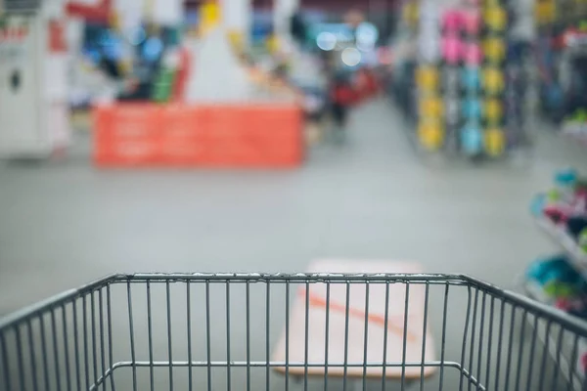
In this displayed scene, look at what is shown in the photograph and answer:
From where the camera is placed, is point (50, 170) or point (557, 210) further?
point (50, 170)

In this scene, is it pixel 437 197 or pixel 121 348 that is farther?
pixel 437 197

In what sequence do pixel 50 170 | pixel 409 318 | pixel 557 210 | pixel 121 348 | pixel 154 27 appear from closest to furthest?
pixel 409 318, pixel 121 348, pixel 557 210, pixel 50 170, pixel 154 27

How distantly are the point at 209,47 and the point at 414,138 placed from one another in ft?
13.9

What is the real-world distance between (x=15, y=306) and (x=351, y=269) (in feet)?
7.30

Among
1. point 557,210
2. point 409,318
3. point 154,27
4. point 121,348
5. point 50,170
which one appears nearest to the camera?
point 409,318

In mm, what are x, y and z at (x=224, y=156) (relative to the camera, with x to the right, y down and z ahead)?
(-997, -558, 9328)

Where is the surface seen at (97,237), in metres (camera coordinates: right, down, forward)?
(-1.71, 0.36, 5.61)

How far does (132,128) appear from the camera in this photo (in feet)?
30.5

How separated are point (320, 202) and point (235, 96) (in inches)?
174

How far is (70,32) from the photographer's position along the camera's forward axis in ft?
47.9

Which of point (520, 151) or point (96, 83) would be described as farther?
point (96, 83)

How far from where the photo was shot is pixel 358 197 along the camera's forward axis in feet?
24.1

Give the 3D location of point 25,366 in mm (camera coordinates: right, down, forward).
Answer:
(-1290, 823, 3113)

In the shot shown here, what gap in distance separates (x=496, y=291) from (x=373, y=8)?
30418mm

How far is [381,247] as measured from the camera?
534cm

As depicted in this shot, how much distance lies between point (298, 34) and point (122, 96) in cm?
373

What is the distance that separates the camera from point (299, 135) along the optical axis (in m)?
9.57

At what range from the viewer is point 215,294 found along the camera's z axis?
13.6 feet

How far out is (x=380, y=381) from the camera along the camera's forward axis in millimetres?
2854

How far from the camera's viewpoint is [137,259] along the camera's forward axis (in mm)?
4961

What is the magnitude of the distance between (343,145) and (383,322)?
9.60 meters

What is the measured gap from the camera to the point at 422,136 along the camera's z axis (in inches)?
396
